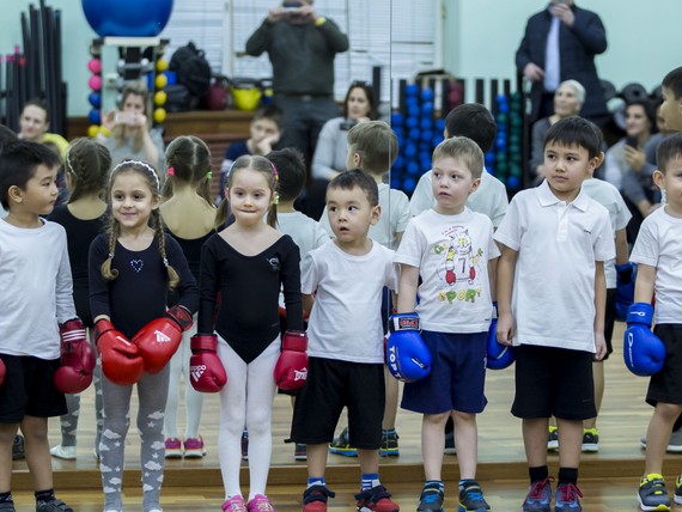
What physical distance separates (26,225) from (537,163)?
8.45m

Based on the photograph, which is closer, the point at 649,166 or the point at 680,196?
the point at 680,196

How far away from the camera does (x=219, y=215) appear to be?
321 inches

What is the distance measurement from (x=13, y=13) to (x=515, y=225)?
841 centimetres

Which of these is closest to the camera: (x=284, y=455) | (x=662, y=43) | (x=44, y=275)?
(x=44, y=275)

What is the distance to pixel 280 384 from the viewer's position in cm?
693

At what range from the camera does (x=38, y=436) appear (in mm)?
6991

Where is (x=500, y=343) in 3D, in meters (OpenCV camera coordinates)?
(0.49, 0.27, 7.33)

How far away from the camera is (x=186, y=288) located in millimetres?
6949

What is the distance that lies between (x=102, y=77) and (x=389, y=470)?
7977 mm

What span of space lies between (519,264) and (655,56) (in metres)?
10.6

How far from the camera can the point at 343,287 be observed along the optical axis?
7.23 metres

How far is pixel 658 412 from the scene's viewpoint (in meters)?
7.43

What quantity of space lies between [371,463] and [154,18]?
8.14 meters

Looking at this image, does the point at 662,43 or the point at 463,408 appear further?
the point at 662,43

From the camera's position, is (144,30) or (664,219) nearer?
(664,219)

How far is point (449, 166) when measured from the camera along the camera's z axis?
7.20 metres

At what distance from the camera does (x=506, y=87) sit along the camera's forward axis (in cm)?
1595

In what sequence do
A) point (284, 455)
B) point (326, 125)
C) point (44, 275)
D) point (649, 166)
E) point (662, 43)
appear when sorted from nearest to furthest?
point (44, 275), point (284, 455), point (326, 125), point (649, 166), point (662, 43)

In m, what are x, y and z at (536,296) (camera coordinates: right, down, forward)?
(0.59, 0.12, 7.20)

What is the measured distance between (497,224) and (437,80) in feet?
24.8

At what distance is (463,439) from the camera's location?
24.1 ft

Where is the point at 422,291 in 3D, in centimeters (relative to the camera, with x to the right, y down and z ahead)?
(25, 11, 727)
